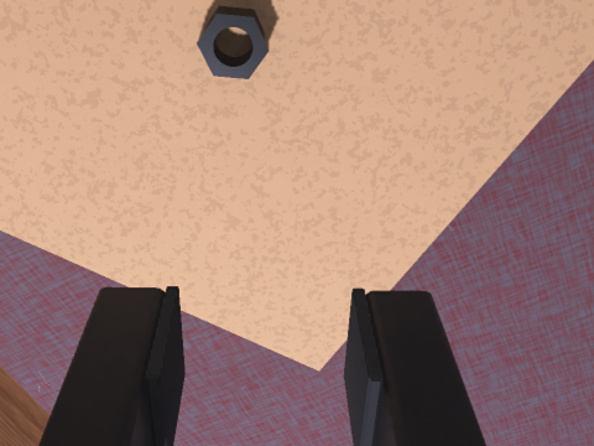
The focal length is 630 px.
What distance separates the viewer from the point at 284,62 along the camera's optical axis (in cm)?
20.6

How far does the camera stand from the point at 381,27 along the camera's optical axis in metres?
0.202

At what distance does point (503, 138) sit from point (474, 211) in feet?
0.263

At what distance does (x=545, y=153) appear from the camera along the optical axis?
28.6cm

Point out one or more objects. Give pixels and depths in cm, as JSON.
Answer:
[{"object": "box", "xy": [224, 159], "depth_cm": 22.4}, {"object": "nut", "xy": [228, 62], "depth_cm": 19.8}]

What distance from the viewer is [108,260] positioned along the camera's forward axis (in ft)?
0.802

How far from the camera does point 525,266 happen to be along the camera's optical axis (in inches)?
12.56

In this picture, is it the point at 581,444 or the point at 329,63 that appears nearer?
the point at 329,63

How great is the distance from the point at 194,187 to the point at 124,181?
26 millimetres

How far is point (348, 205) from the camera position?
23.6 cm

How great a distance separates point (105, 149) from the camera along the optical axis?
0.219m

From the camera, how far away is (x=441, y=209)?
0.239m

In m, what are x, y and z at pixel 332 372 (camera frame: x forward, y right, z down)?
(0.352, 0.020, 0.083)

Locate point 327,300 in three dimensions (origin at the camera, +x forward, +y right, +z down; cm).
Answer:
(26.0, 1.2, 3.2)

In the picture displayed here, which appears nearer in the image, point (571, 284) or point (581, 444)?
point (571, 284)

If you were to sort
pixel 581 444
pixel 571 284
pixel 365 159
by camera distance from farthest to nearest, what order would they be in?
pixel 581 444
pixel 571 284
pixel 365 159

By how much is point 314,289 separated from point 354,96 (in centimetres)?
8.3

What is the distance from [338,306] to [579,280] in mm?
141
